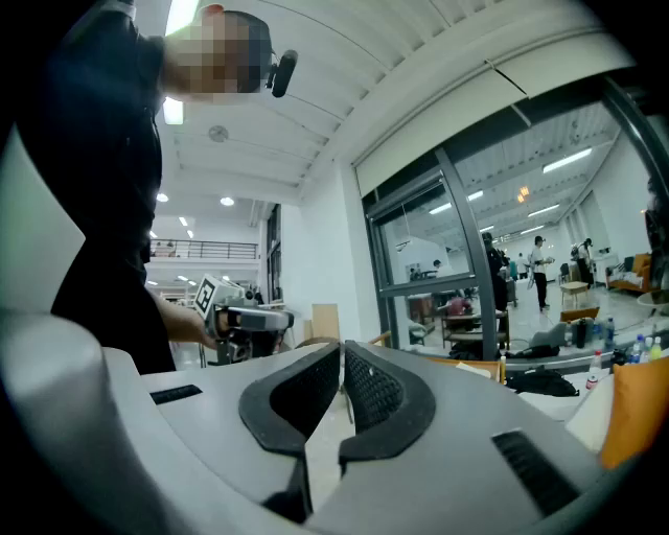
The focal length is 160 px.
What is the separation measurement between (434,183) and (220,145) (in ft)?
7.672

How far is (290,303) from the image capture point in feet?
9.152

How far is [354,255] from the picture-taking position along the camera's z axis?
56.72 inches

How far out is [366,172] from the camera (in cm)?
157.0

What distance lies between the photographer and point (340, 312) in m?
1.547

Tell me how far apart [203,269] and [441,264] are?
23.895ft

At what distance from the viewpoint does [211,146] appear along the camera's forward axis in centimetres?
131.7

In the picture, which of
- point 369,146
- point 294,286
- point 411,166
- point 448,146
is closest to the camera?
point 448,146

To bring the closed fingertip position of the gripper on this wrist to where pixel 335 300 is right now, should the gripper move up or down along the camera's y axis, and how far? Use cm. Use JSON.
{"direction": "down", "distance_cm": 30.4}

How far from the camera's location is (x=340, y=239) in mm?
1570

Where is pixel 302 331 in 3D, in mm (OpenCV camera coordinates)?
(-536, 947, 2154)

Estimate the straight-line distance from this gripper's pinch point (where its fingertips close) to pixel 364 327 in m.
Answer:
1.334

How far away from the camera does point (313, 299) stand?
2.039 metres

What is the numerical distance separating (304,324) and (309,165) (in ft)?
7.513

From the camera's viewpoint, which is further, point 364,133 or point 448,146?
point 364,133

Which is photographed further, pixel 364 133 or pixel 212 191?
pixel 212 191

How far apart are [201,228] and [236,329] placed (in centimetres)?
705.1

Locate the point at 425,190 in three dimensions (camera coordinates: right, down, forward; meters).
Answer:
(0.693, -0.609, 1.109)

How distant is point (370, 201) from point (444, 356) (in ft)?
5.443

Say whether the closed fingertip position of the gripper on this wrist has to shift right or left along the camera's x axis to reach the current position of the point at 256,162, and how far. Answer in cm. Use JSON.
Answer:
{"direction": "left", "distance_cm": 112.2}

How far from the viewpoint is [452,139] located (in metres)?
0.854

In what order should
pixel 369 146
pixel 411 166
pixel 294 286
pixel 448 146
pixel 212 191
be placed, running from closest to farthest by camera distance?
pixel 448 146 → pixel 411 166 → pixel 369 146 → pixel 212 191 → pixel 294 286

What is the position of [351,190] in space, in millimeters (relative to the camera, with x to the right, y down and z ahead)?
(130, -822, 1614)

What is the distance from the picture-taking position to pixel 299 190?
7.913ft

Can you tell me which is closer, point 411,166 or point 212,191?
point 411,166

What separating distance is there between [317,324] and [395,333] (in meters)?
0.951

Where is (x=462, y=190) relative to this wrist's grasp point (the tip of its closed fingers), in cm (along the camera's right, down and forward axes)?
(83.3, -56.3, 73.9)
